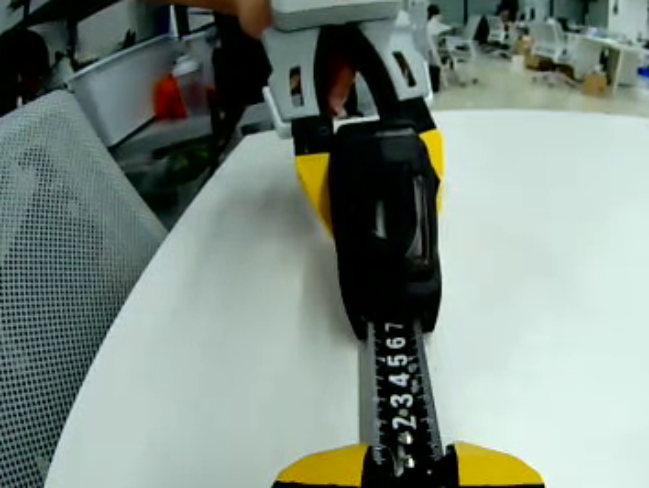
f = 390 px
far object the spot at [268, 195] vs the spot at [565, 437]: The spot at [268, 195].
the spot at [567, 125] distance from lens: 38.7 centimeters.
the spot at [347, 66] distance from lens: 22.8 centimeters.
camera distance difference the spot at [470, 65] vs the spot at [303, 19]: 399.2 centimeters.
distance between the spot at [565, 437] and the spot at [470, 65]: 494.5 centimeters.
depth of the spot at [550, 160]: 30.6 centimeters.
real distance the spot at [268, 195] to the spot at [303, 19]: 16.3 centimeters.
